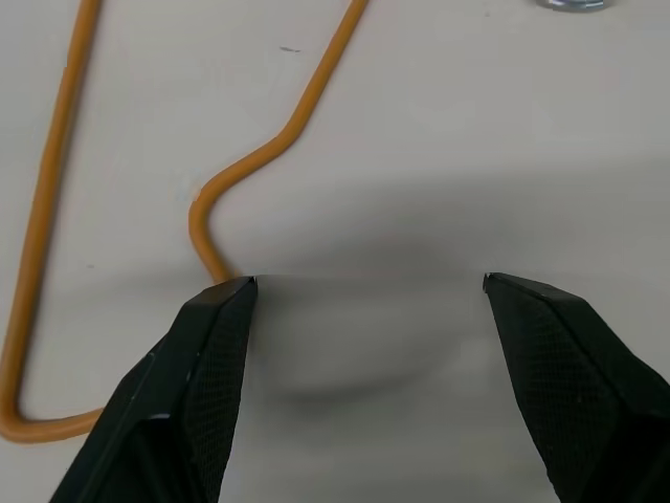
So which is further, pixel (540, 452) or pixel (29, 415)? pixel (29, 415)
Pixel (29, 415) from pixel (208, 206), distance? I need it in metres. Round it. 0.07 meters
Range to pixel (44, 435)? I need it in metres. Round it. 0.09 meters
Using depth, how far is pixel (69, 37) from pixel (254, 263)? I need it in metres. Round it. 0.09 meters
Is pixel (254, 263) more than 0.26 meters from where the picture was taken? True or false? false
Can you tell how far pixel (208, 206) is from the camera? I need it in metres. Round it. 0.11 meters
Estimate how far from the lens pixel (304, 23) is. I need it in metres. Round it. 0.12 meters
